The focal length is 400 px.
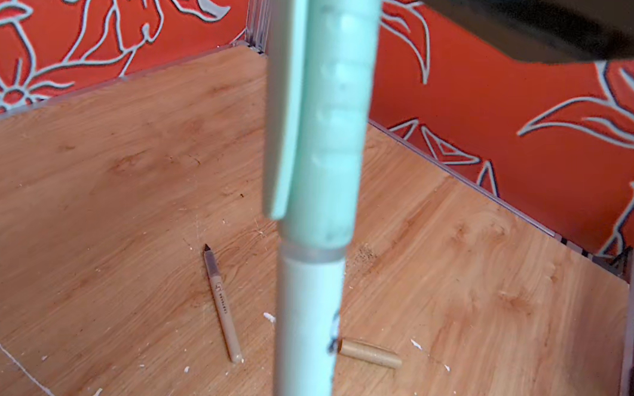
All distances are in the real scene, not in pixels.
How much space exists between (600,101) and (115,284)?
2.078ft

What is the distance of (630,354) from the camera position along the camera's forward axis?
473 millimetres

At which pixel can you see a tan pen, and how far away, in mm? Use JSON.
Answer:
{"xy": [222, 307], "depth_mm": 370}

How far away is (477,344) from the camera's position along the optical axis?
0.427 meters

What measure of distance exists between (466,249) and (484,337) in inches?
4.58

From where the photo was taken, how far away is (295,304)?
67mm

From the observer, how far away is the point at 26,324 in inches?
12.55

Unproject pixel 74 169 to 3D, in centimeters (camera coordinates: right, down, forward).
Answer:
(-28.2, -3.1, 44.6)

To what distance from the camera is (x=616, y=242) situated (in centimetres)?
63.3

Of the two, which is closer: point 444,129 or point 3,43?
point 3,43

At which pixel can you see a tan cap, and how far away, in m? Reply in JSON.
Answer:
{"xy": [368, 352], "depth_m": 0.377}

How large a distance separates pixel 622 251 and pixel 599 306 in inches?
6.77

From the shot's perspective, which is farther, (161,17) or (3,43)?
(161,17)

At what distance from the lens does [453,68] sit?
65.5cm

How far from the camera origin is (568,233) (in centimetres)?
66.7

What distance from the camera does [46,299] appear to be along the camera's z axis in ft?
1.107

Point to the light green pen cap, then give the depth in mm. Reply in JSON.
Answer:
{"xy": [331, 97], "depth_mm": 58}

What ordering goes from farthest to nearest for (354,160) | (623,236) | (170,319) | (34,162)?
(623,236) > (34,162) > (170,319) > (354,160)

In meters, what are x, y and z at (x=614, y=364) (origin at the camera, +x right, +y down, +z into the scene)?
(0.316, 0.167, 0.457)

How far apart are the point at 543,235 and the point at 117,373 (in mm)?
552
